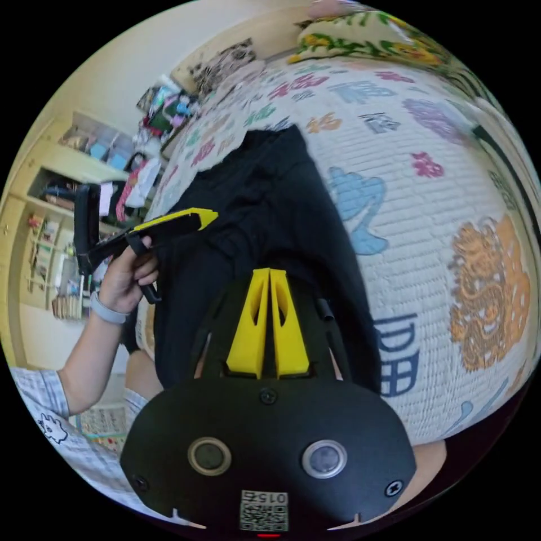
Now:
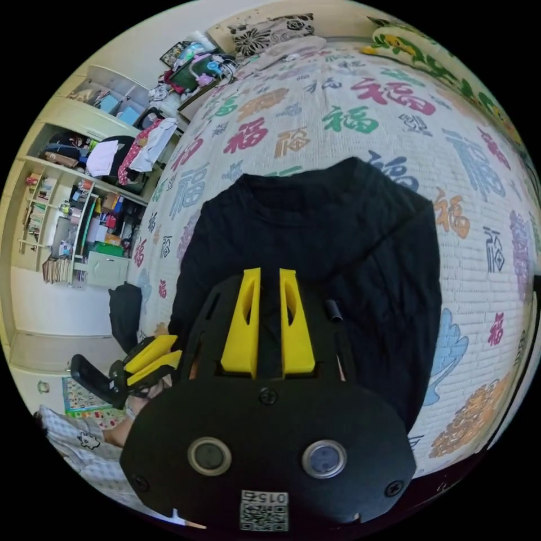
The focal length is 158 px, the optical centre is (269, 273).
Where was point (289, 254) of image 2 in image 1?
[219, 194]
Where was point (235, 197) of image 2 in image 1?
[194, 184]
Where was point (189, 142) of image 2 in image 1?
[169, 171]
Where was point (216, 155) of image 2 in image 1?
[186, 170]
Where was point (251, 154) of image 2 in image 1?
[204, 160]
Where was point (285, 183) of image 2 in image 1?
[219, 164]
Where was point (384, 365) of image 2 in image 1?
[283, 219]
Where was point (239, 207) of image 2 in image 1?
[196, 188]
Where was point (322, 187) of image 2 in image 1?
[236, 156]
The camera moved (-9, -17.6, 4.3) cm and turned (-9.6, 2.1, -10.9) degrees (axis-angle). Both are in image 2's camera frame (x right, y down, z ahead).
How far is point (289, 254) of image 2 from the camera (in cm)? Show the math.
Match in image 1: (219, 194)
Lens distortion: too large to triangulate
Estimated depth ~ 18.4 cm
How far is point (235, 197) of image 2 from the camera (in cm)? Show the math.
Match in image 1: (194, 184)
Lens distortion: too large to triangulate
Estimated depth ~ 23.6 cm
